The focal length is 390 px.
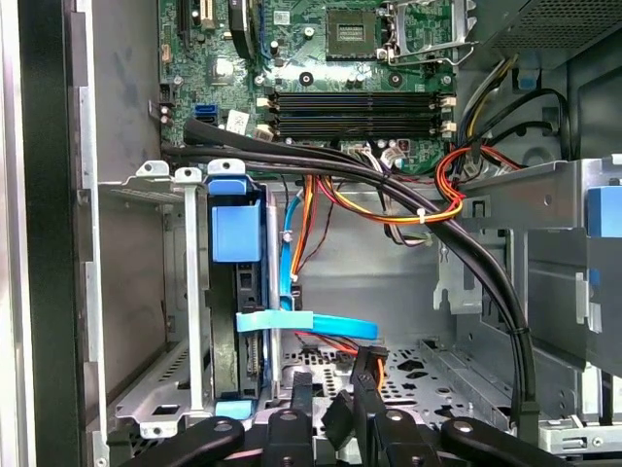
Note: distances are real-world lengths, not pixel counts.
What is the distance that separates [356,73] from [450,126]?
90 mm

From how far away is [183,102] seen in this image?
0.316m

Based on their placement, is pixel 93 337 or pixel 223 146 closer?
pixel 93 337

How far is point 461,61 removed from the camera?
0.311m

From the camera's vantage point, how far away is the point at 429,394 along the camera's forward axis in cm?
24.4

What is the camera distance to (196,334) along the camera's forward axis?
18.5 cm

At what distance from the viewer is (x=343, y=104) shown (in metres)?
0.315

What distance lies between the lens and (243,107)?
0.318 metres

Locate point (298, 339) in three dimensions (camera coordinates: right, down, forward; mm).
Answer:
(-11, 90, 342)

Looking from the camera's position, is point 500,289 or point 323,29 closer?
point 500,289

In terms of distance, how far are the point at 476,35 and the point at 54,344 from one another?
343mm

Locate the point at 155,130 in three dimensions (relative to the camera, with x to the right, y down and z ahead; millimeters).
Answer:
(-125, -86, 308)

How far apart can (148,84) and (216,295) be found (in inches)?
7.79

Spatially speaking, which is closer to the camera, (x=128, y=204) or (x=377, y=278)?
(x=128, y=204)

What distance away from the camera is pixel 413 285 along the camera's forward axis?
34.7 centimetres

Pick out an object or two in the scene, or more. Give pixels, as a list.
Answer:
- flat light-blue data cable (311,325)

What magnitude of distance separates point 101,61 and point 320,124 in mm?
159

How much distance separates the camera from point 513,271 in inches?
9.58
